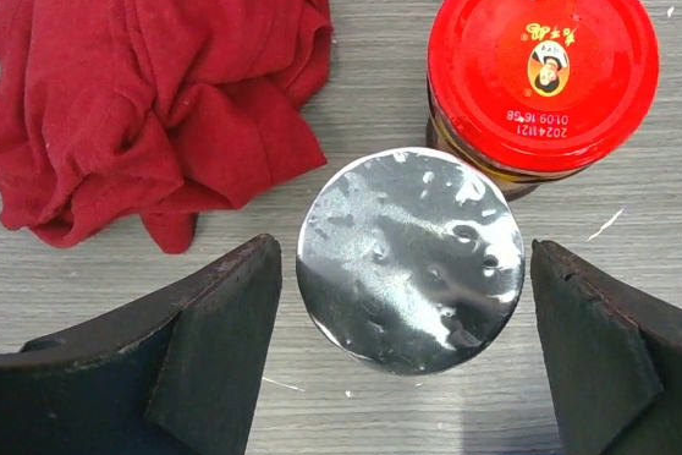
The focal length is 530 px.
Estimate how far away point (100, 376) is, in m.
0.06
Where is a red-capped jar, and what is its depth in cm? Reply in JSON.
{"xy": [544, 40], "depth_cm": 14.7}
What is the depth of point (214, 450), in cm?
10.1
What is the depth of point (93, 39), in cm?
23.4
